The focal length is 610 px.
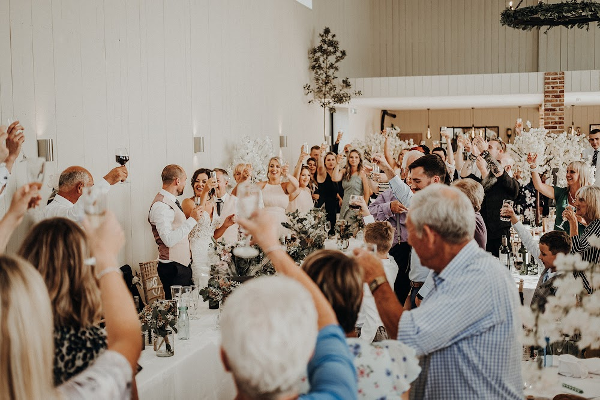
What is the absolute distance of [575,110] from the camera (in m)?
18.1

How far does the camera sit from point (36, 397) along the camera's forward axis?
4.00ft

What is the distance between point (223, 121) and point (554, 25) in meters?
4.38

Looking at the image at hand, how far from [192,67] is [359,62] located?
926 cm

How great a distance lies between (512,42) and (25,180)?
16520 mm

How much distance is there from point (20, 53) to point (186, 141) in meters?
2.81

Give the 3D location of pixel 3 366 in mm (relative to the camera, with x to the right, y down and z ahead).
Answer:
(-591, 332, 1211)

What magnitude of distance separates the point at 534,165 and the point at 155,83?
451 centimetres

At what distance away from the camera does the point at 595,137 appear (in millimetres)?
7645

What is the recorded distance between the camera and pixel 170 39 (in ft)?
22.9

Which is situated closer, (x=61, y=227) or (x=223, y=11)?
(x=61, y=227)

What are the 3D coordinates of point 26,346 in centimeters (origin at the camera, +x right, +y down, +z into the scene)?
(-55, 29, 122)

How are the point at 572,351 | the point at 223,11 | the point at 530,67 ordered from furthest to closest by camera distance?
the point at 530,67 → the point at 223,11 → the point at 572,351

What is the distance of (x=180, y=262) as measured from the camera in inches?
200

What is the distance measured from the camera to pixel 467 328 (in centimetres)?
185

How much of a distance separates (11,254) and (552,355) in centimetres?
263

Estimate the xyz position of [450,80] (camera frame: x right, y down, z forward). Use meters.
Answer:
(3.08, -2.44, 12.42)

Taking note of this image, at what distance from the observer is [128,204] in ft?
20.1

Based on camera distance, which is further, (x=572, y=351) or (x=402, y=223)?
(x=402, y=223)

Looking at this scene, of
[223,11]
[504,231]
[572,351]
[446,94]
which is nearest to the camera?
[572,351]

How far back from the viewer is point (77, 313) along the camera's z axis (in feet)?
5.67

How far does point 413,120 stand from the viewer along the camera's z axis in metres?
19.4

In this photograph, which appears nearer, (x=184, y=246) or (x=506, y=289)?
(x=506, y=289)
